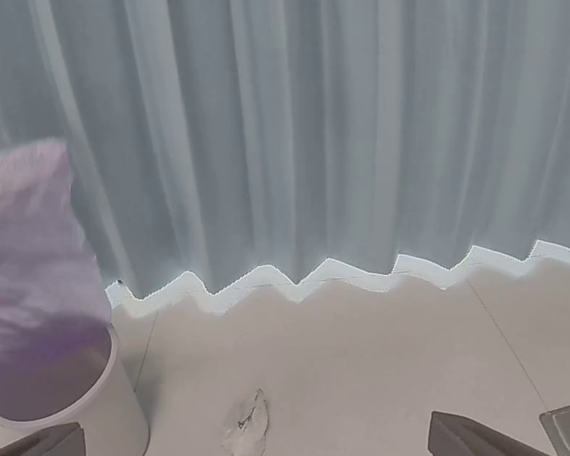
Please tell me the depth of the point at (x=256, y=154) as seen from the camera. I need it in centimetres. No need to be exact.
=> It's roughly 84 centimetres from the lens.
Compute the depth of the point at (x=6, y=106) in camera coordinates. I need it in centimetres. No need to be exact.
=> 64 centimetres.
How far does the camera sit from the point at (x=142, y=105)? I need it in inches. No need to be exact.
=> Roughly 30 inches.
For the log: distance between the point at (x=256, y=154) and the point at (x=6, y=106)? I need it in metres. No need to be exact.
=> Estimated: 0.54 metres.
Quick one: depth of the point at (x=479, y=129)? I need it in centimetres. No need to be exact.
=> Maybe 75 centimetres.
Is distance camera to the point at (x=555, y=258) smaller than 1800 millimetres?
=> Yes.
